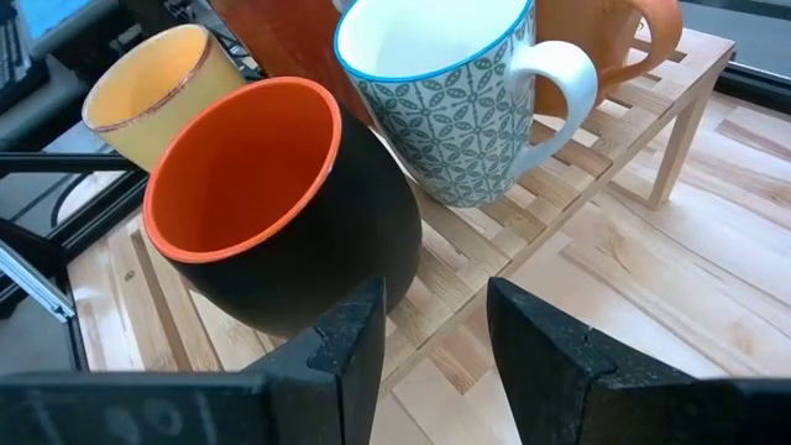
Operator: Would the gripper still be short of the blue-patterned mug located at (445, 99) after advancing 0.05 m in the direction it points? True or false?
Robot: true
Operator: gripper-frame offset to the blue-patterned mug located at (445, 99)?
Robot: 0.007 m to the right; 0.047 m up; 0.067 m forward
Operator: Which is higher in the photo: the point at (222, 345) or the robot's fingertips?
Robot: the robot's fingertips
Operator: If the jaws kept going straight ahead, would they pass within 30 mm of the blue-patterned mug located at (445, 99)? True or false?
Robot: false
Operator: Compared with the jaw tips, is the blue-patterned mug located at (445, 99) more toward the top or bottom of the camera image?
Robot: top
